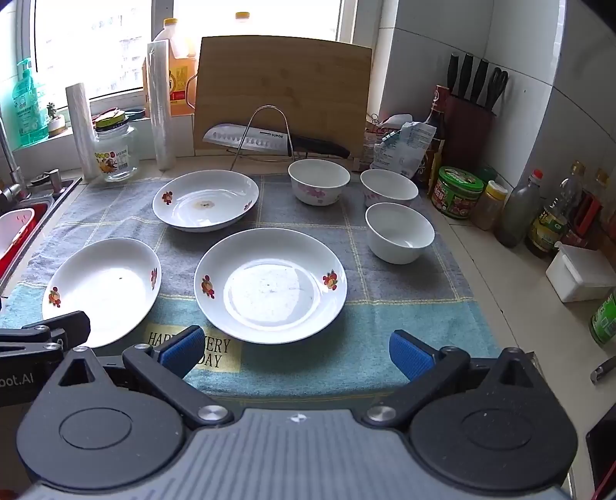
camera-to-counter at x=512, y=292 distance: 15.6 inches
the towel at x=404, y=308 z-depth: 14.1 inches
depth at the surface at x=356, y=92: 20.1 inches
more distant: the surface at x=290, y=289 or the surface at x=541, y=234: The surface at x=541, y=234
